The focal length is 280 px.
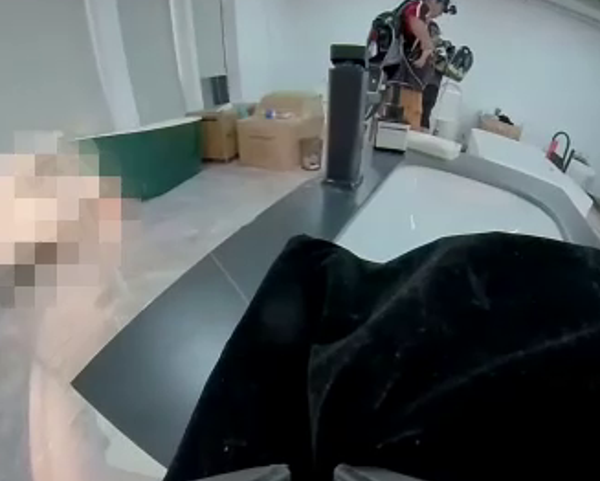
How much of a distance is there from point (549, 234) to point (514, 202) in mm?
105

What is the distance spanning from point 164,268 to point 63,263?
892 mm

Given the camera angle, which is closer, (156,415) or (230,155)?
(156,415)

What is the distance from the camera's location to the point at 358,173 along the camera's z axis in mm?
402

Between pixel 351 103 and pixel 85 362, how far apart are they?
141.2 centimetres

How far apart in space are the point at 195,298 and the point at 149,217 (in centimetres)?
220.3

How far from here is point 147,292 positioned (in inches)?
54.88

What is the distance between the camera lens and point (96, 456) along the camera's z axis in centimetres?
64.4

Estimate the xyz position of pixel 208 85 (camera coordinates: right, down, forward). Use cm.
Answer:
(-116.4, -207.2, 357.1)

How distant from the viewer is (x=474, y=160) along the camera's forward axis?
61.2 centimetres

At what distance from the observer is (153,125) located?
96.18 inches

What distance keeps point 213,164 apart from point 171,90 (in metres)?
1.03

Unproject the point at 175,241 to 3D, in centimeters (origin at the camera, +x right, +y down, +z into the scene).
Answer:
(-82.6, -2.3, 180.4)

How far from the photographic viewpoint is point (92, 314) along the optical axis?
1263 mm

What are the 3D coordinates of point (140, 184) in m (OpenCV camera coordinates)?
(-1.338, -0.535, 2.275)

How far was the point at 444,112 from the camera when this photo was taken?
371.5 centimetres

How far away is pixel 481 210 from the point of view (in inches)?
16.14

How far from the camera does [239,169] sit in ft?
9.26

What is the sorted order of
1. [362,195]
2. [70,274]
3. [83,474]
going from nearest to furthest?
[362,195] < [83,474] < [70,274]

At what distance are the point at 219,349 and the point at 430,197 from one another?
0.39 m

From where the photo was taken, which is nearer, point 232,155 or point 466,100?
point 232,155

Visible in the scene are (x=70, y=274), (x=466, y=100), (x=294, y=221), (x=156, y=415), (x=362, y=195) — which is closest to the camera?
(x=156, y=415)

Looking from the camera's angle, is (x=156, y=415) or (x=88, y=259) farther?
(x=88, y=259)
